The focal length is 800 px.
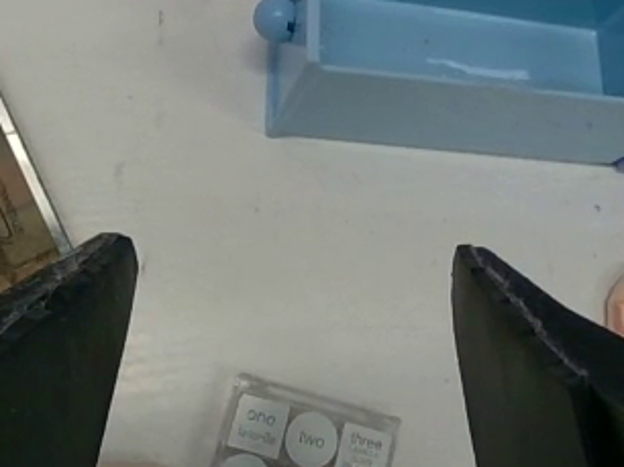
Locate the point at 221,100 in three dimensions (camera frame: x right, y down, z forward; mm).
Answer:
(-38, -56, 333)

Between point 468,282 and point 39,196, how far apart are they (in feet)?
0.681

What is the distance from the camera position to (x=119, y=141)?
0.318 m

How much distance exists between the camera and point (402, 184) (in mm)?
345

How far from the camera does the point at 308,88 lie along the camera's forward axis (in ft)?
0.940

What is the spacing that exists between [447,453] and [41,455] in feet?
0.786

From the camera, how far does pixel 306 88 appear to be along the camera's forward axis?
0.940ft

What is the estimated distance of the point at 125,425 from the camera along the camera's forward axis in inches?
11.63

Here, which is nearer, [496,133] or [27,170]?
[27,170]

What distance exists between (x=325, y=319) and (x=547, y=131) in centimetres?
12.0

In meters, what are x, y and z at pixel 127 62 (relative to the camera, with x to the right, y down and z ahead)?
(-0.076, -0.071, 0.327)

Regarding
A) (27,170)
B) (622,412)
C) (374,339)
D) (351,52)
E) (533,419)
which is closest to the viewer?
(622,412)

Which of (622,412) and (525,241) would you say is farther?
(525,241)

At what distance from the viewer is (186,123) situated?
1.073 feet

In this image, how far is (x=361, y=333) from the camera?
0.326 m

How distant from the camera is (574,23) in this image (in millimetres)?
379

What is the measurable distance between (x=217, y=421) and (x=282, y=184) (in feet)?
0.317

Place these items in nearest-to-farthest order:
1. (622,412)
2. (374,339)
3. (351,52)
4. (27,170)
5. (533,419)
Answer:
(622,412), (533,419), (27,170), (374,339), (351,52)

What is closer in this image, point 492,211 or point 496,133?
point 496,133

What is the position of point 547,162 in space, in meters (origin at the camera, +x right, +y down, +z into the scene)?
(0.109, -0.033, 0.367)

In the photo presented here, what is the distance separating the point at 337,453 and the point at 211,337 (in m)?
0.064

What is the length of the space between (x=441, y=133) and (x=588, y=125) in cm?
5.9

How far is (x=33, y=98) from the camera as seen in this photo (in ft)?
1.028
